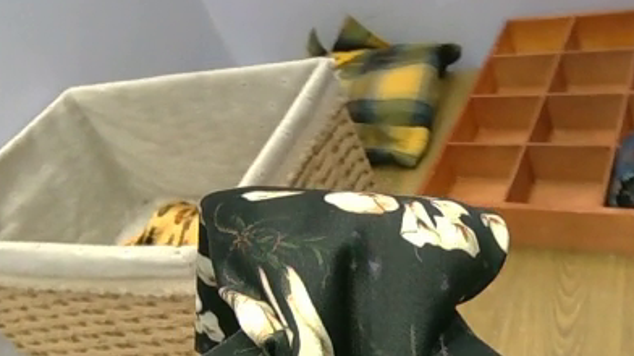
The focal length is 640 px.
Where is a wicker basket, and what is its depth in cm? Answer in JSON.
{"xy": [92, 298], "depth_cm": 51.2}
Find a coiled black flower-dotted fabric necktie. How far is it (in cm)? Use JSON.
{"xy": [345, 282], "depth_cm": 10.2}
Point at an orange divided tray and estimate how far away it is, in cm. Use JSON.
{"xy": [539, 114], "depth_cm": 66.0}
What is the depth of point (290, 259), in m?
0.102
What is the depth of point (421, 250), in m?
0.108
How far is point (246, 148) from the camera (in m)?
0.686
